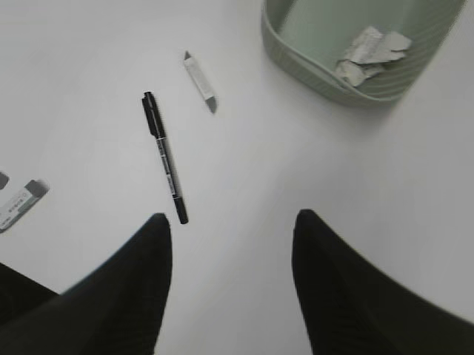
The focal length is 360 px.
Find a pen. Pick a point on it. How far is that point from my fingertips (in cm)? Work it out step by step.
Where the fingertips would meet: at (235, 240), depth ≈ 12.1 cm
Pen: at (157, 129), depth ≈ 36.2 cm
Forward = object depth - fingertip depth = 36.2 - 12.1 = 24.1 cm
Right of the fingertips ≈ -8.0 cm
Down from the fingertips ≈ -6.0 cm
Distance = sqrt(forward^2 + right^2 + down^2) = sqrt(24.1^2 + (-8.0)^2 + (-6.0)^2) = 26.1 cm
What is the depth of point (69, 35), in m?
0.36
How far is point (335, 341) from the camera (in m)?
0.08
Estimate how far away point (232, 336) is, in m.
0.38
